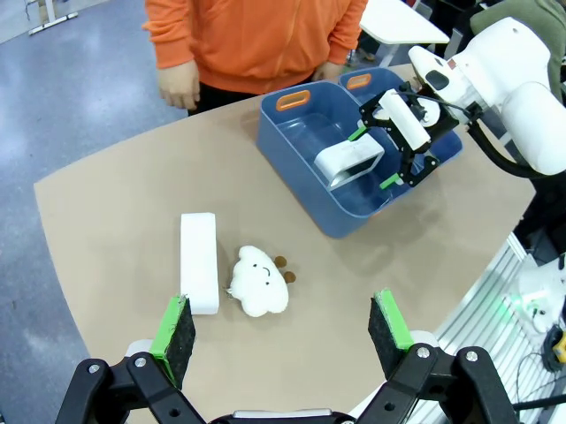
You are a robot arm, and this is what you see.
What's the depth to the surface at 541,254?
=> roughly 180.2 cm
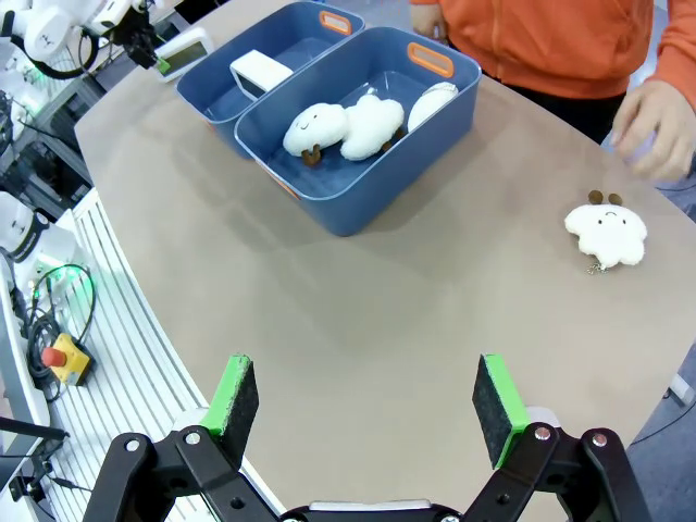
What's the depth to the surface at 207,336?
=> roughly 46.4 cm
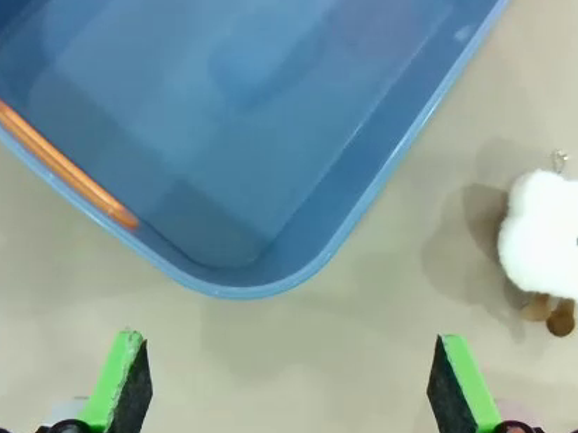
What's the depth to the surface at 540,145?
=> roughly 30.4 cm
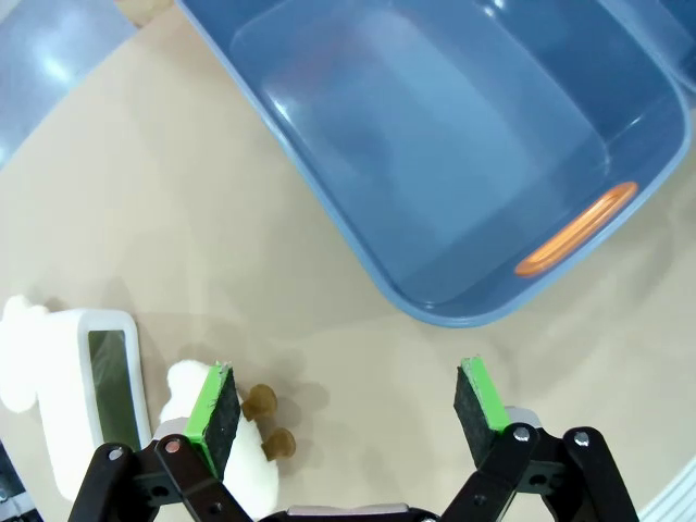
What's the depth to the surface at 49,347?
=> roughly 19.1 cm
